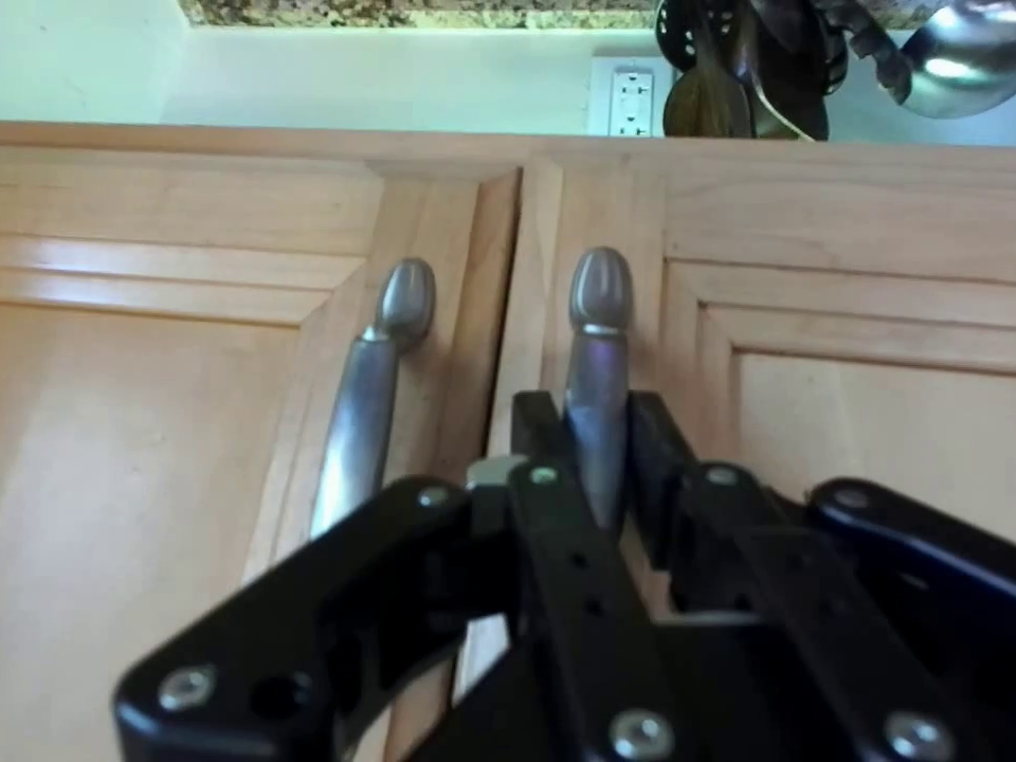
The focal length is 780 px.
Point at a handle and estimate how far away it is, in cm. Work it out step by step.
Pixel: (598, 355)
Edge pixels: (565, 390), (627, 392)
Apparent span = sqrt((627 - 565)**2 + (392 - 390)**2) = 62 px
Physical span ~ 1.4 cm
Depth = focal length * physical span / apparent span = 780 * 1.4 / 62 = 17.6 cm
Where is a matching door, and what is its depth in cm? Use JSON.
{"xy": [14, 477], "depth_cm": 22.3}
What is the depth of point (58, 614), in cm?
20.6
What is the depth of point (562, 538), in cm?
10.3
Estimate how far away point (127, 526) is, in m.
0.213
